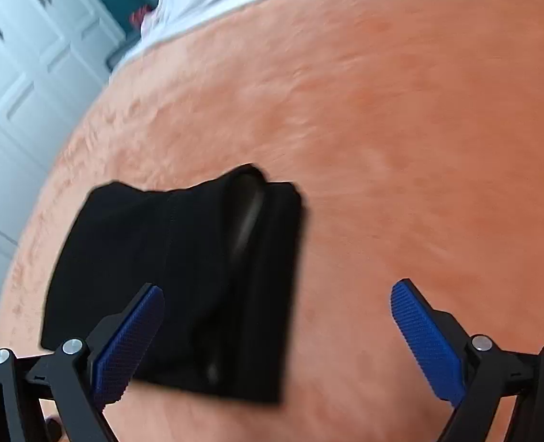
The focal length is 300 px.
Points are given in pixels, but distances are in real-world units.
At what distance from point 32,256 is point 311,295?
0.57 metres

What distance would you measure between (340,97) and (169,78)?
462 millimetres

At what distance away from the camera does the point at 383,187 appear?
23.3 centimetres

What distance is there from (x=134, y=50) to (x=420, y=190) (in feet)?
3.97

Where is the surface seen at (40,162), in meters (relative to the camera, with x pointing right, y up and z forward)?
(-1.099, 0.251, 1.060)

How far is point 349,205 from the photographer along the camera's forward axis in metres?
0.24

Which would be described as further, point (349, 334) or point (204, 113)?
point (204, 113)

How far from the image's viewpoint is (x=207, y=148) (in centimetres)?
36.7

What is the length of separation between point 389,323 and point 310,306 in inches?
2.30

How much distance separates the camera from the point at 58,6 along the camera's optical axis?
3.427ft

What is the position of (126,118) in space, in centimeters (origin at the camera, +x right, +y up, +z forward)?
(-32.5, 22.3, 57.0)

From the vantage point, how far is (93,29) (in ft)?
4.41

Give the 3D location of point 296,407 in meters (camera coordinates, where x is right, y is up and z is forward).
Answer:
(0.016, -0.127, 0.171)

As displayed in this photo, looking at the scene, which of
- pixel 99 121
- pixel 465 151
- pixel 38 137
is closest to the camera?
pixel 465 151

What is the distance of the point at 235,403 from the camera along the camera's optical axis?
7.38 inches

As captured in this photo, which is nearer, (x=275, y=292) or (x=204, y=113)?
(x=275, y=292)

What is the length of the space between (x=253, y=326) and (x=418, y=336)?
0.13 meters

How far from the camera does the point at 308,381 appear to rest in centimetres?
17.9

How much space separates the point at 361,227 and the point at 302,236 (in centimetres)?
4.9

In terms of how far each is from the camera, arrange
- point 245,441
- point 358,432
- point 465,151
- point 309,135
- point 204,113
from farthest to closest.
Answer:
point 204,113 → point 309,135 → point 465,151 → point 245,441 → point 358,432

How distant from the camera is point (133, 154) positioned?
0.46 metres

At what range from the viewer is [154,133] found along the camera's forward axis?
462 mm

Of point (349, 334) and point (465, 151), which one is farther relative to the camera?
point (465, 151)
